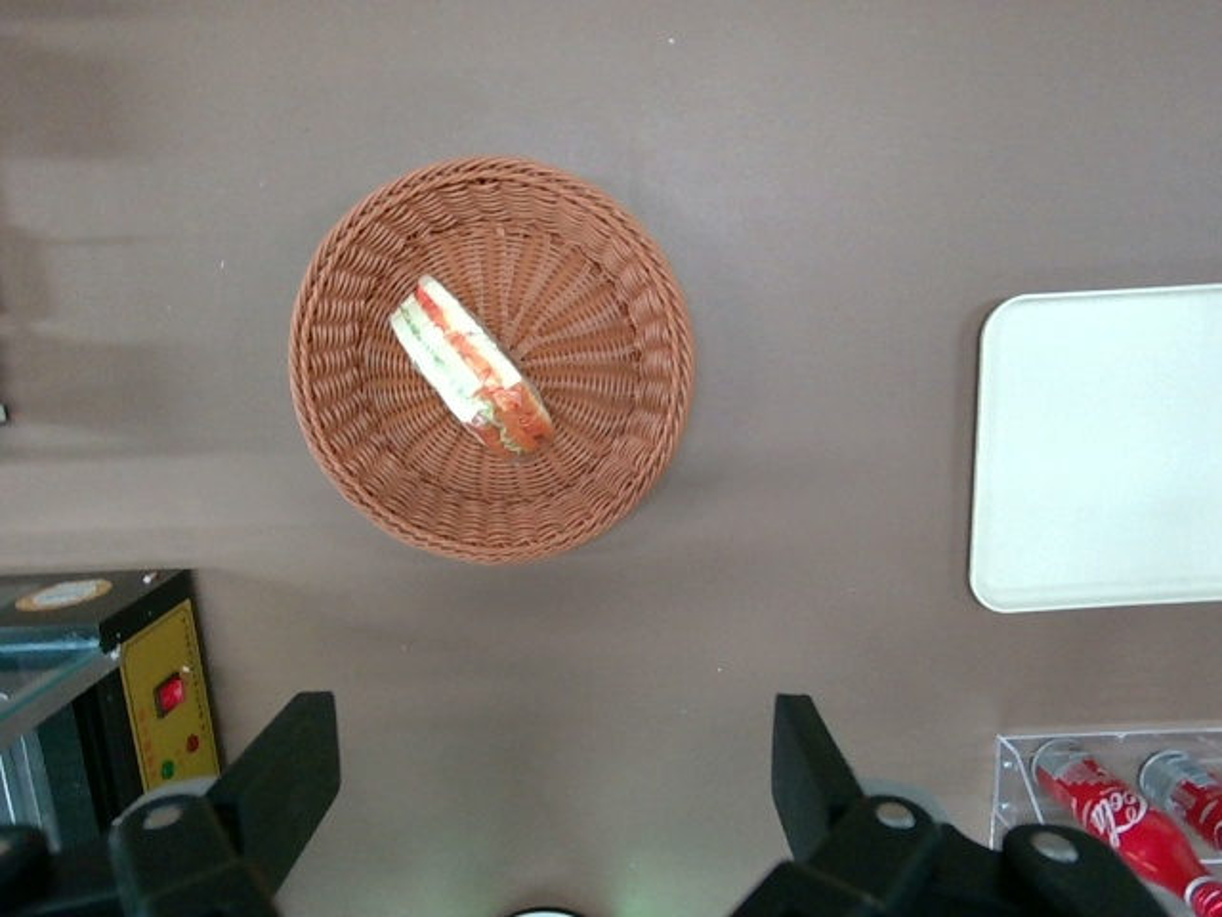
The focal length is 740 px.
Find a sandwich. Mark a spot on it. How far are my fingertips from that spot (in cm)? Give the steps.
Where the fingertips would meet: pixel (561, 706), depth: about 16.3 cm
Sandwich: pixel (472, 363), depth: about 48.7 cm
Ahead = object depth - fingertip depth = 48.7 - 16.3 = 32.4 cm
Right of the fingertips: about -8.2 cm
Down from the fingertips: about -12.1 cm
Total distance = sqrt(ahead^2 + right^2 + down^2) = sqrt(32.4^2 + (-8.2)^2 + (-12.1)^2) = 35.5 cm
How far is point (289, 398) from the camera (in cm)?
59.4
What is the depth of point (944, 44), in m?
0.54
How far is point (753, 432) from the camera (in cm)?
60.3
